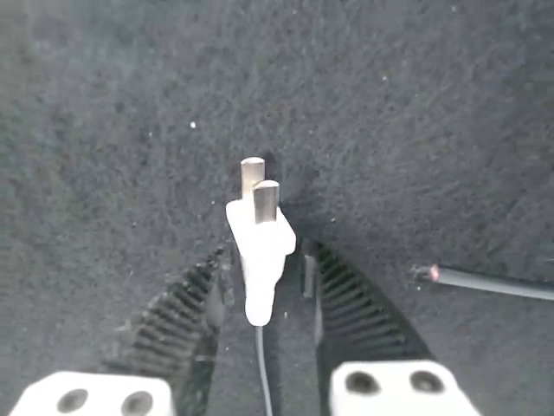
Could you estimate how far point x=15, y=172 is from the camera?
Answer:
It's 11.3 centimetres away.
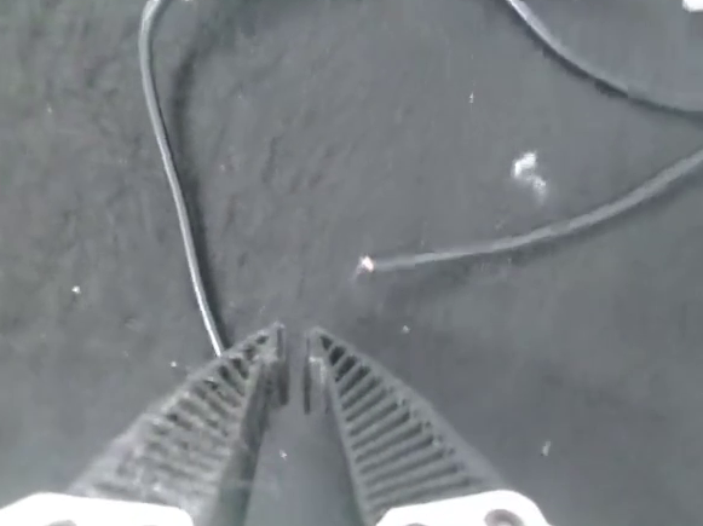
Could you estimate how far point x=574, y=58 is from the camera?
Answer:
It's 16.2 centimetres away.
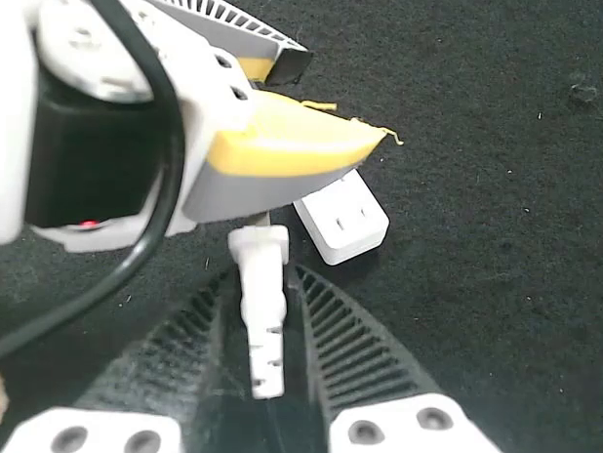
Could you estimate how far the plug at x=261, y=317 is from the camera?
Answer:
It's 11.4 centimetres away.
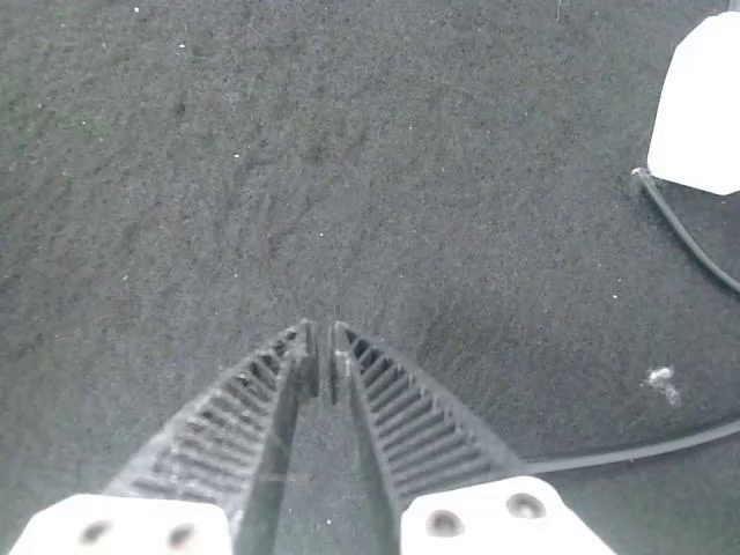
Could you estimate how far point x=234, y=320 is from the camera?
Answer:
It's 16.9 centimetres away.
